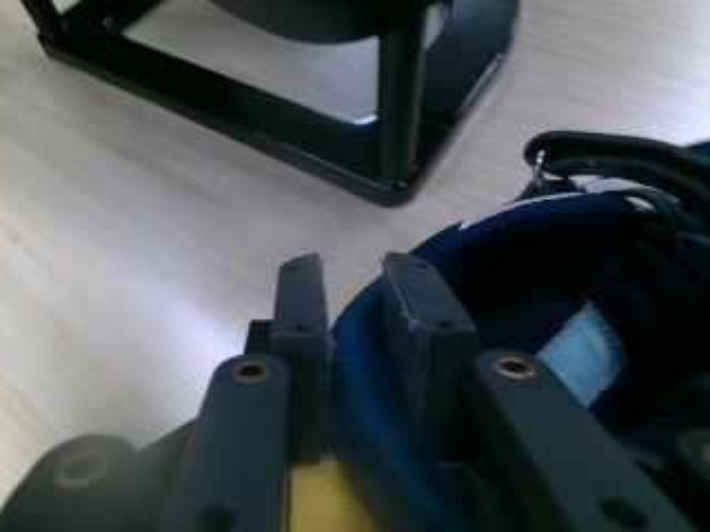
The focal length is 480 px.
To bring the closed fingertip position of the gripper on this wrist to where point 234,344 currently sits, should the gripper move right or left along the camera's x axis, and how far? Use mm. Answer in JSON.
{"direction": "left", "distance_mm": 47}

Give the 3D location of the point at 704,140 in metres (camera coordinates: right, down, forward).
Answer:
(0.135, -0.049, 0.200)

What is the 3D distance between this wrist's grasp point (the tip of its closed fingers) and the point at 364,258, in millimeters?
97

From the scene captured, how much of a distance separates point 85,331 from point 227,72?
168mm

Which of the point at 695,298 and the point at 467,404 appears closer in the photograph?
the point at 467,404

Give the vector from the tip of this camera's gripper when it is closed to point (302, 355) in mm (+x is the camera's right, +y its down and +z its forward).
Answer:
(-7, 8, -35)

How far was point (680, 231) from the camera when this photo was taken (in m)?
0.121

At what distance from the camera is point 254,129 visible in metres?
0.238

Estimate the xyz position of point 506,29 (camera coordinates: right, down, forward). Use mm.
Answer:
(81, -127, 266)

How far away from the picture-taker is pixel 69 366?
18.6 centimetres

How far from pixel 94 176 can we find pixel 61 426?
0.129m

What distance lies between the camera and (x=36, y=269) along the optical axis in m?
0.211

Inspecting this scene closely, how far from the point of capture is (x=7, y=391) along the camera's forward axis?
7.13 inches

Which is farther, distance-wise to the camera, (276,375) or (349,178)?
(349,178)

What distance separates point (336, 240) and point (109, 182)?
0.405 feet

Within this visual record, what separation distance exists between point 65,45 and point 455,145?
245 millimetres

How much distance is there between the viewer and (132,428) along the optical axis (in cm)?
17.3

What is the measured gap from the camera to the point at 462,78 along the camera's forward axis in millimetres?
249

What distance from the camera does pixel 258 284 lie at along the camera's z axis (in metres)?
0.204

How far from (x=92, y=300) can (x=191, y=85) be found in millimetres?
131

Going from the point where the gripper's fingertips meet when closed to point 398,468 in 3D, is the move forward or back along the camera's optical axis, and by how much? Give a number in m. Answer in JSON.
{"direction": "back", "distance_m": 0.034}

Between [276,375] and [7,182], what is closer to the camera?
[276,375]

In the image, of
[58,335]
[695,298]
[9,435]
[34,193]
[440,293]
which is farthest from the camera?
[34,193]

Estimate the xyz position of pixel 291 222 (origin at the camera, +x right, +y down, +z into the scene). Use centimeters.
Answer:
(-2.9, -2.0, 22.0)

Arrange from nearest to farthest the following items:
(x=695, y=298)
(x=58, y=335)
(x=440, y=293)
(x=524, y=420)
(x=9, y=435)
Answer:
(x=524, y=420)
(x=440, y=293)
(x=695, y=298)
(x=9, y=435)
(x=58, y=335)

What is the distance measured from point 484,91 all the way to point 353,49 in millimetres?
80

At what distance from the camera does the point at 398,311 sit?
91 mm
